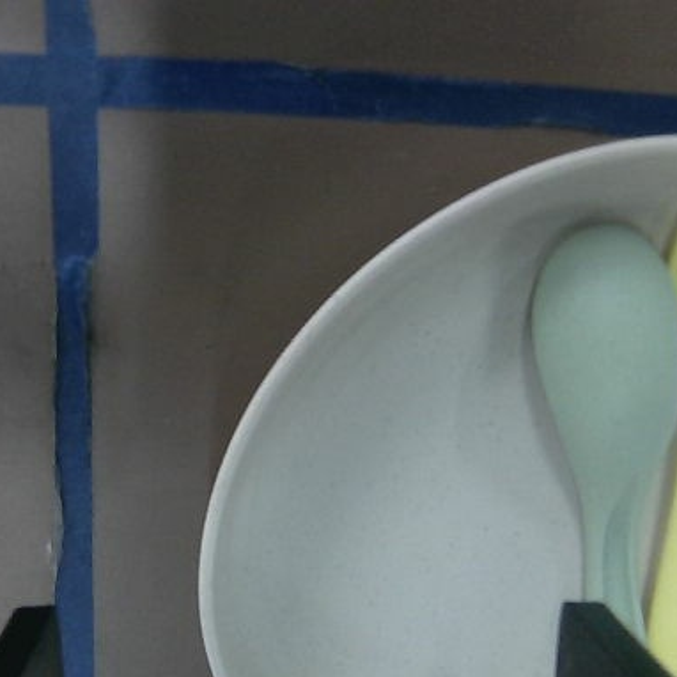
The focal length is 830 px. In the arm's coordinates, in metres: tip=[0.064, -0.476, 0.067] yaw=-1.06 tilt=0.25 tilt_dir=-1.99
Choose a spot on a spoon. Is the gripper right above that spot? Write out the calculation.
Spoon: pixel (606, 305)
Spot straight below the gripper: (267, 499)
Error right in the picture ≈ 0.077 m
Error up in the picture ≈ 0.046 m
Picture right, in the arm's axes = (cos(yaw), sin(yaw)) = (cos(-1.06), sin(-1.06)) = (0.489, -0.872)
Picture up, in the arm's axes = (-sin(yaw), cos(yaw)) = (0.872, 0.489)
Move = error right × picture right + error up × picture up = 0.077 × (0.489, -0.872) + 0.046 × (0.872, 0.489) = (0.078, -0.045) m
Goal = tip + move = (0.064, -0.476) + (0.078, -0.045) = (0.142, -0.521) m
Distance to move = √(0.078² + (-0.045)²) = 0.090 m
Lined up (within 0.02 m)? 0.090 ≥ 0.02, so no
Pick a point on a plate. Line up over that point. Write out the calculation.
Plate: pixel (389, 568)
Spot straight below the gripper: (267, 499)
Error right in the picture ≈ 0.035 m
Error up in the picture ≈ -0.031 m
Picture right, in the arm's axes = (cos(yaw), sin(yaw)) = (cos(-1.06), sin(-1.06)) = (0.489, -0.872)
Picture up, in the arm's axes = (-sin(yaw), cos(yaw)) = (0.872, 0.489)
Move = error right × picture right + error up × picture up = 0.035 × (0.489, -0.872) + (-0.031) × (0.872, 0.489) = (-0.010, -0.046) m
Goal = tip + move = (0.064, -0.476) + (-0.010, -0.046) = (0.054, -0.522) m
Distance to move = √((-0.010)² + (-0.046)²) = 0.047 m
Lined up already (within 0.02 m)? 0.047 ≥ 0.02, so no
